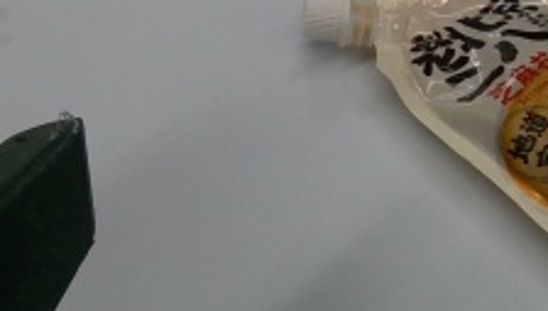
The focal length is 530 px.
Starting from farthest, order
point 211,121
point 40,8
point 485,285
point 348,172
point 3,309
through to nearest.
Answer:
point 40,8 > point 211,121 > point 348,172 > point 485,285 > point 3,309

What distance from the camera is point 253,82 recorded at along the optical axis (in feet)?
0.673

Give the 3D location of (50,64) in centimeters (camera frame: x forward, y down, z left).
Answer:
(22.9, -4.0, 9.8)

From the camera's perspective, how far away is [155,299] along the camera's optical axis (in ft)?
0.538

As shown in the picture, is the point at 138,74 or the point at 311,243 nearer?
the point at 311,243

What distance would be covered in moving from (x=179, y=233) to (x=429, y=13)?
0.123 meters

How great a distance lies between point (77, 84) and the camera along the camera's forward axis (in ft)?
0.719

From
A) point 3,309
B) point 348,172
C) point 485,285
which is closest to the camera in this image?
point 3,309

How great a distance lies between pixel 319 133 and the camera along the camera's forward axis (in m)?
0.188

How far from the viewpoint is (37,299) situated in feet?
0.256

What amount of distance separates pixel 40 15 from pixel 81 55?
0.134 ft

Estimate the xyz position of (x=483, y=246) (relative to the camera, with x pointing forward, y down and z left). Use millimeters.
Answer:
(157, 26, -61)

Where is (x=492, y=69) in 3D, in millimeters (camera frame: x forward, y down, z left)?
(177, -29, -74)

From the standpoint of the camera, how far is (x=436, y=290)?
15.3 cm

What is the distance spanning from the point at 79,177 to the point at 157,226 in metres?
0.089

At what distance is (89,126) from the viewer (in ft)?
0.676

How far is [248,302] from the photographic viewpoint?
15.9 cm

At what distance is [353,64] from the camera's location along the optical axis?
203mm

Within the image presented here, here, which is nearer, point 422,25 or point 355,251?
point 355,251

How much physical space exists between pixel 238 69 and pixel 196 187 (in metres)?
0.054

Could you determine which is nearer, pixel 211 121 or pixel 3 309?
pixel 3 309

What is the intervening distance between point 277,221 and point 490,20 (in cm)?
11.1

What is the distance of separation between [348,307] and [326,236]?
0.074 feet
